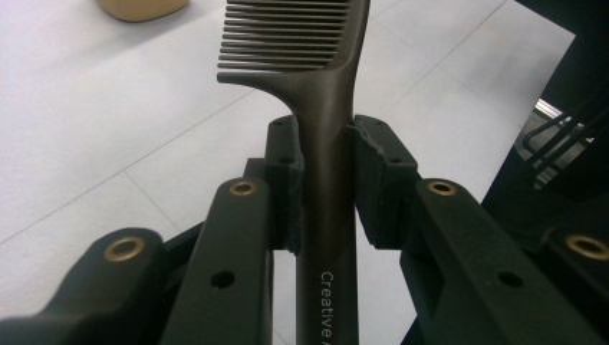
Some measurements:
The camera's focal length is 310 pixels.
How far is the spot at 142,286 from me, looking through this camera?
roughly 5.4 cm
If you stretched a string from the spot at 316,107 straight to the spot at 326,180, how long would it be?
roughly 2.3 cm
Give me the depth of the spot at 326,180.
roughly 9.8 cm
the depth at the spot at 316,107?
roughly 9.7 cm
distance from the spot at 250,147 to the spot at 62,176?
roughly 12.0 cm
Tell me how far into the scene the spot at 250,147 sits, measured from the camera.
roughly 23.4 cm
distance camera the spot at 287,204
roughly 8.4 cm
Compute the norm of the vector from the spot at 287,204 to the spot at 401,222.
roughly 3.2 cm
